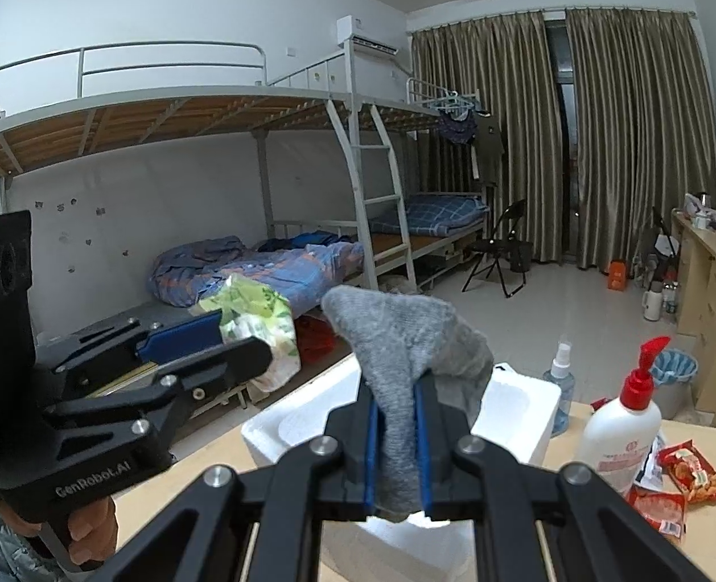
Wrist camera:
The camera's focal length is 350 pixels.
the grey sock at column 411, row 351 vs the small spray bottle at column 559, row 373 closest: grey sock
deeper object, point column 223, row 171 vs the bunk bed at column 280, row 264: point column 223, row 171
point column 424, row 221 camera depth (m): 3.04
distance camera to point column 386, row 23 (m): 3.09
